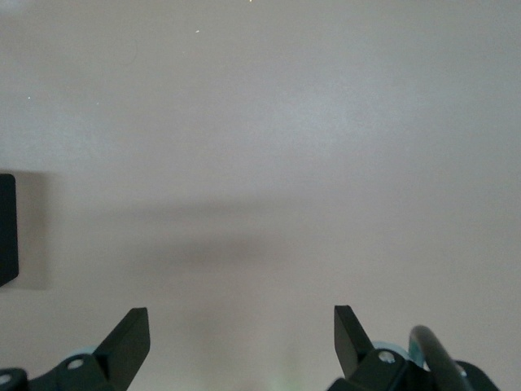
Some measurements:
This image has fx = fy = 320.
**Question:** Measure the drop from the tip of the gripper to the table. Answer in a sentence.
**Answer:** The tool tip's height over the table is 18.4 in.

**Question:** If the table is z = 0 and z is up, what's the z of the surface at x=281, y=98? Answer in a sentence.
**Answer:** The surface at x=281, y=98 is 0.0 in above the table.

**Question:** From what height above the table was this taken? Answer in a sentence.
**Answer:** The lens's height over the table is 24.5 in.

